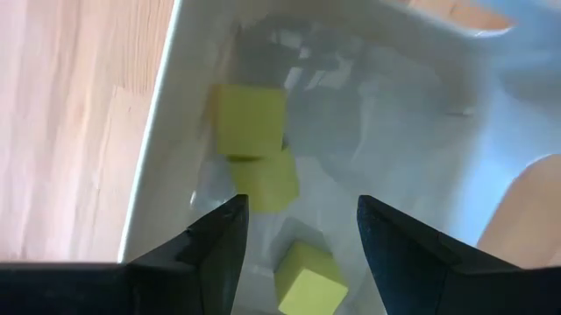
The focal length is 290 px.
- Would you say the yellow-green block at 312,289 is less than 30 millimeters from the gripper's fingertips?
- no
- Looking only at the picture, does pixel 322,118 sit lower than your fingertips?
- No.
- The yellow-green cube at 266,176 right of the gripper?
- no
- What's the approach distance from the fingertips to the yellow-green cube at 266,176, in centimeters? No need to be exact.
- Still 3 centimeters.
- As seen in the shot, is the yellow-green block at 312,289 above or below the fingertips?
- The yellow-green block at 312,289 appears below the fingertips in the shot.
